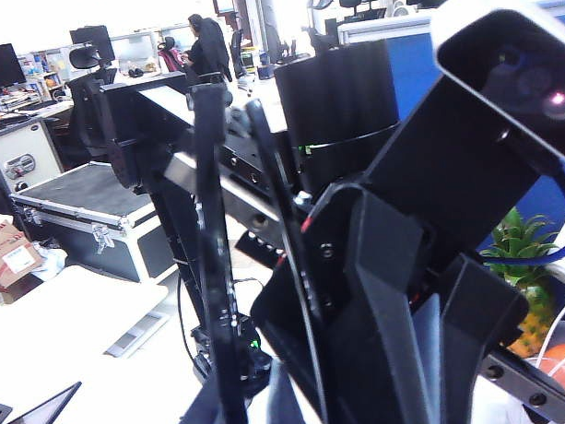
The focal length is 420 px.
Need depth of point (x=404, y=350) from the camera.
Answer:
About 0.10 m.
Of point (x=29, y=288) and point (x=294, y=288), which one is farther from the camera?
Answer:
Point (x=29, y=288).
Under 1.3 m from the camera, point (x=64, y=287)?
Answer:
Nope.
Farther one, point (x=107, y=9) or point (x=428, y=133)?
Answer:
Point (x=107, y=9).
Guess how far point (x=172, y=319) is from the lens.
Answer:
About 2.32 m.
